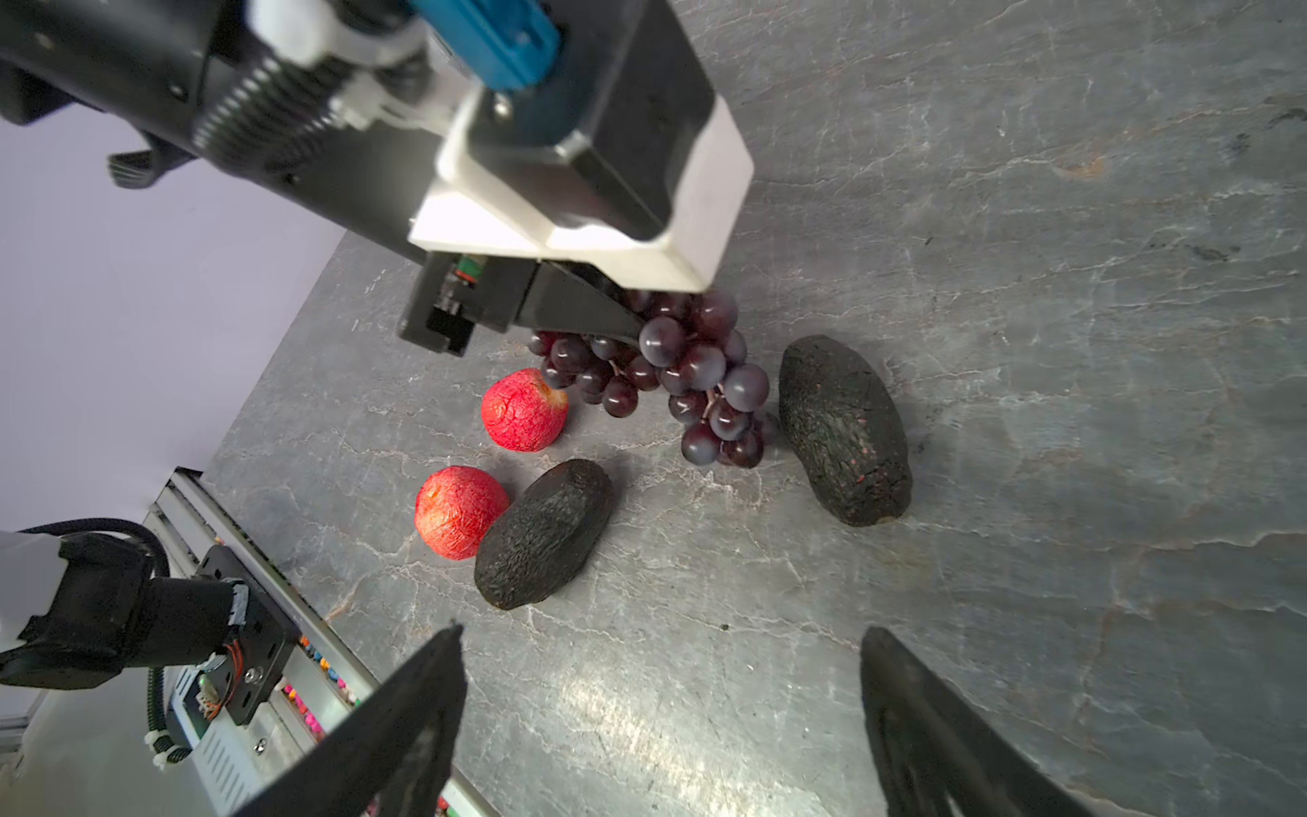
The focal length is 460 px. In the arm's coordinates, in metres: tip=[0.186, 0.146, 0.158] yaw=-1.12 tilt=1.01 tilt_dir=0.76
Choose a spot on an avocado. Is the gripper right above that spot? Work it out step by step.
Avocado: at (538, 542)
Where the gripper would land: (796, 646)
Error right in the picture ≈ -0.122 m
Error up in the picture ≈ 0.048 m
Picture right, in the arm's axes = (cos(yaw), sin(yaw)) = (cos(-1.12), sin(-1.12)) = (0.436, -0.900)
Picture up, in the arm's axes = (-sin(yaw), cos(yaw)) = (0.900, 0.436)
Move = error right * picture right + error up * picture up = -0.122 * (0.436, -0.900) + 0.048 * (0.900, 0.436) = (-0.010, 0.131) m
Target = tip + move = (0.186, 0.146) + (-0.010, 0.131) = (0.176, 0.277) m
Length of the move = sqrt((-0.010)^2 + 0.131^2) = 0.131 m
Lined up (within 0.02 m)? 0.131 >= 0.02, so no
